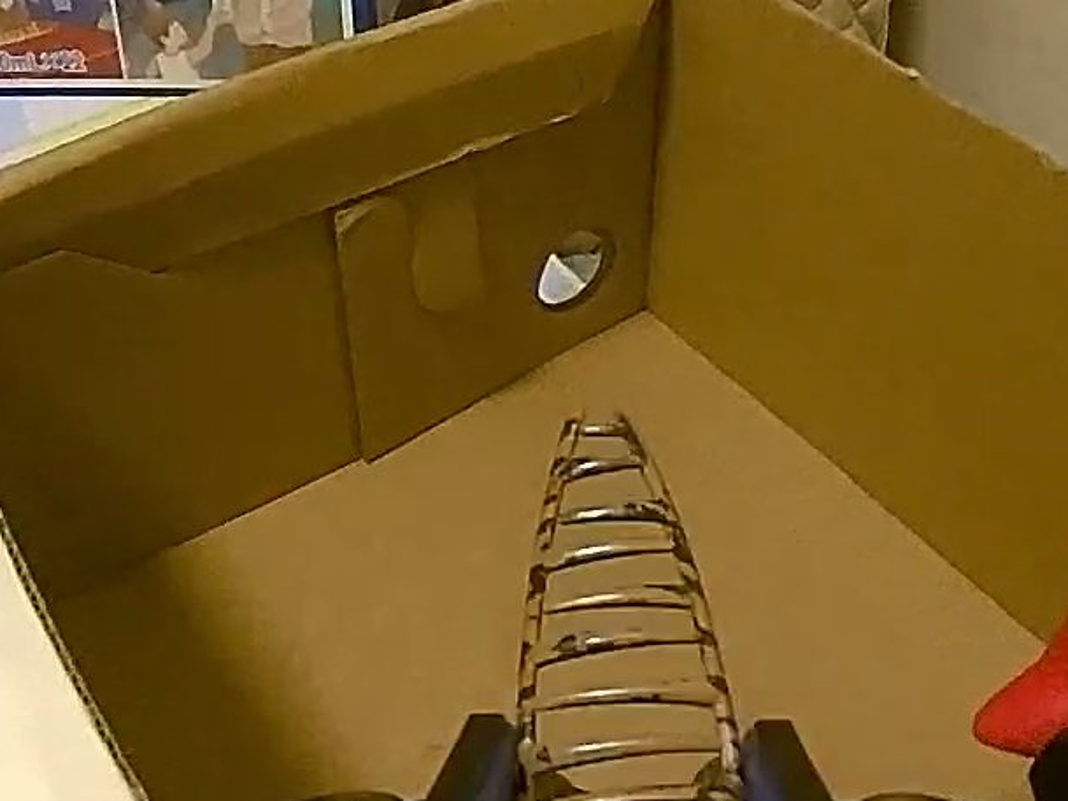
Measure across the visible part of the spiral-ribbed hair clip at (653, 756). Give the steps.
Real span ≈ 2.3 cm
Endpoints: (520, 765), (737, 751)
Span in pixels = √((737 − 520)² + (765 − 751)²) = 217 px
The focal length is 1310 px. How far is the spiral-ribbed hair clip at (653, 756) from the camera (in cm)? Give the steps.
Depth = focal length × real span ÷ span in pixels = 1310 × 2.3 ÷ 217 = 13.9 cm
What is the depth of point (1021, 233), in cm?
27.9
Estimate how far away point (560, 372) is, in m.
0.395
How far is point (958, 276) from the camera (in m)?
0.301
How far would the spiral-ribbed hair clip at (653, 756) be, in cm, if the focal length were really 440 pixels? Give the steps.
Depth = focal length × real span ÷ span in pixels = 440 × 2.3 ÷ 217 = 4.7 cm
